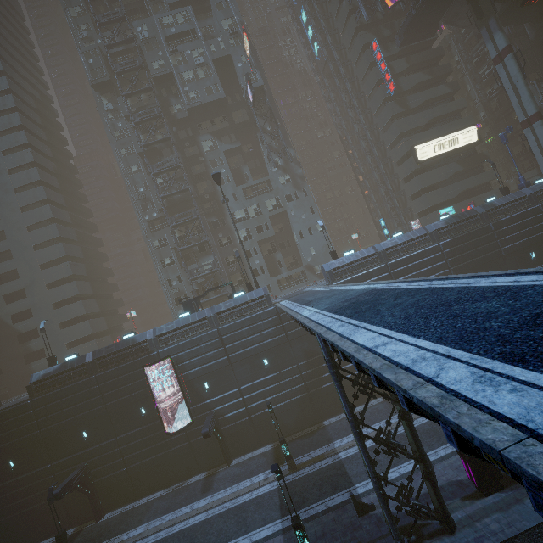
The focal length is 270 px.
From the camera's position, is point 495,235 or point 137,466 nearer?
point 137,466

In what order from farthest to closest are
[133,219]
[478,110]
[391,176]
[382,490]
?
[133,219] → [478,110] → [391,176] → [382,490]

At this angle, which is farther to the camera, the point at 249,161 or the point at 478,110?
the point at 478,110

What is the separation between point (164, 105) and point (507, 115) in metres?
56.2

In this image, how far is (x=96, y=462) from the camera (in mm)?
24594

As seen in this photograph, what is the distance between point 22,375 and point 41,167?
102ft

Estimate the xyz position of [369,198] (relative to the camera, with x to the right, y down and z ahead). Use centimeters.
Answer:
(1930, -1445, 5347)

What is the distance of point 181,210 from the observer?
135ft

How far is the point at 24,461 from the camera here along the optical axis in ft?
80.3

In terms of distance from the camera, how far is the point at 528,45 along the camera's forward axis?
1692 inches

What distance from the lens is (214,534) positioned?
1786 cm

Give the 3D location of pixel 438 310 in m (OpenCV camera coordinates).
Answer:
(3.67, 0.87, 5.98)

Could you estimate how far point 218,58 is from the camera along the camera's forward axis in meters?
40.2

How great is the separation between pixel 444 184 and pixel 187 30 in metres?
45.1

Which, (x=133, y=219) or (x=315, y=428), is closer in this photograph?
(x=315, y=428)

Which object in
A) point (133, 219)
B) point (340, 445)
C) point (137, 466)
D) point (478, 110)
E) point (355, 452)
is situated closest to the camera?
point (355, 452)

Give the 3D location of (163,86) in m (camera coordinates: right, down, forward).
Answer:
(-16.22, -27.80, 40.72)

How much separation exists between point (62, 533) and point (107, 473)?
15.9ft

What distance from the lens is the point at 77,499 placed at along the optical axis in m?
24.5

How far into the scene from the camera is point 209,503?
2078cm

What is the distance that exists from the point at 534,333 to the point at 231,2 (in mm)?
56192

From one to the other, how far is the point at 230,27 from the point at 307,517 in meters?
57.4

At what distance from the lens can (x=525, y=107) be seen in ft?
110
